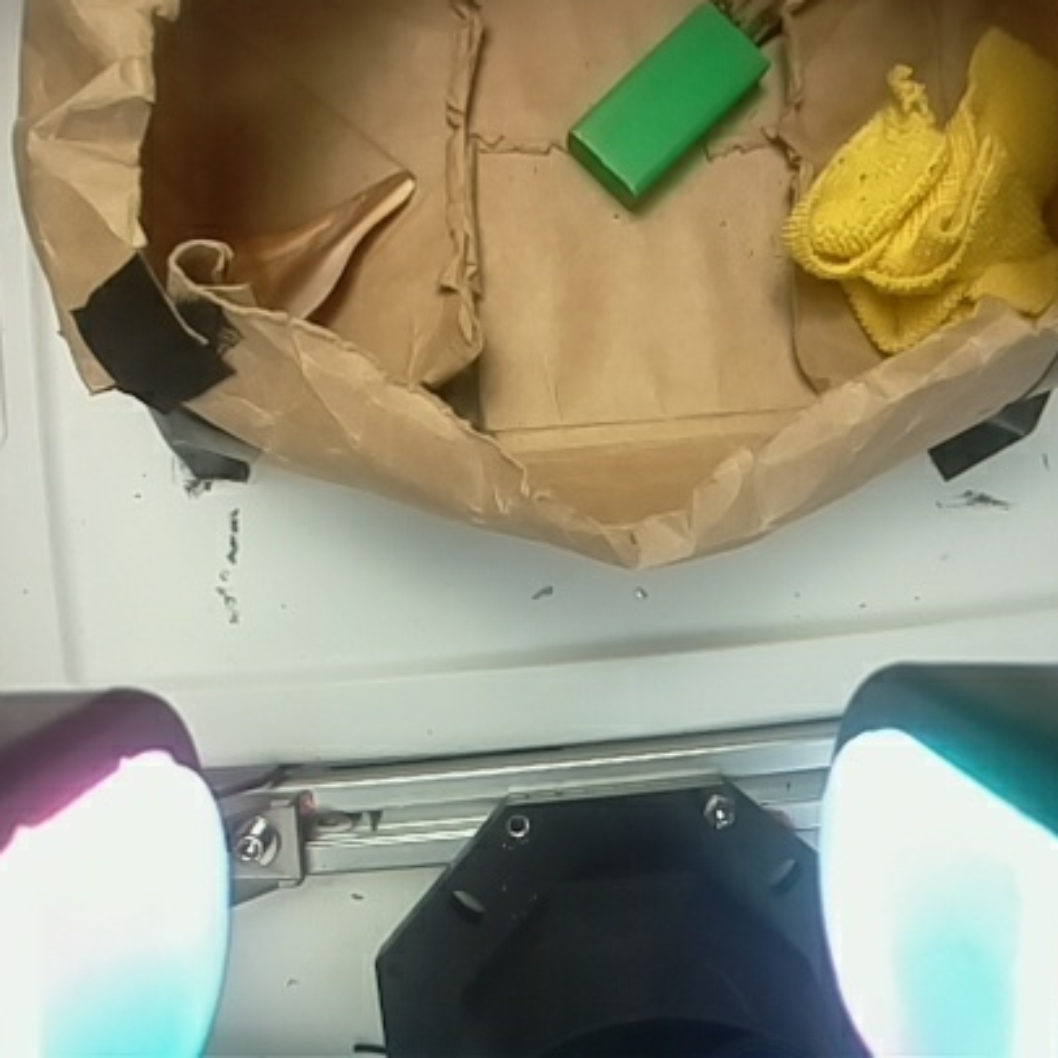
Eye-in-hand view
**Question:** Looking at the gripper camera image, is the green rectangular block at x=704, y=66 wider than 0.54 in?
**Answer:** Yes.

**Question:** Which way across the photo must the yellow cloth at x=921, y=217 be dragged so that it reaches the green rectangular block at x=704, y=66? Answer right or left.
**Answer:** left

